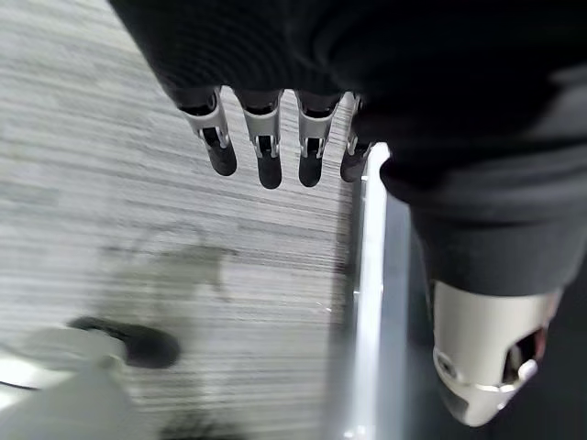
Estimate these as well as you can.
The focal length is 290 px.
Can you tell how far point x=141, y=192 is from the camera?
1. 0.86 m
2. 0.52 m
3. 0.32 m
2
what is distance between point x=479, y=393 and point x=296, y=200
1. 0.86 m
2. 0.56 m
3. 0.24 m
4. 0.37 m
2
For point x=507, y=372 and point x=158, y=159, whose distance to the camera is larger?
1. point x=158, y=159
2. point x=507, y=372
1
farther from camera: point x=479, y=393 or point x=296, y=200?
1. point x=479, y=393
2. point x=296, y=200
2
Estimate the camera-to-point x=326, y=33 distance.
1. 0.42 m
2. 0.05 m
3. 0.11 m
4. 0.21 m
2
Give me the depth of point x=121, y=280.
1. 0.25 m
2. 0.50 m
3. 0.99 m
2
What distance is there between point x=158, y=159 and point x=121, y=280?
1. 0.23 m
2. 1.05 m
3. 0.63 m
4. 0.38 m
1
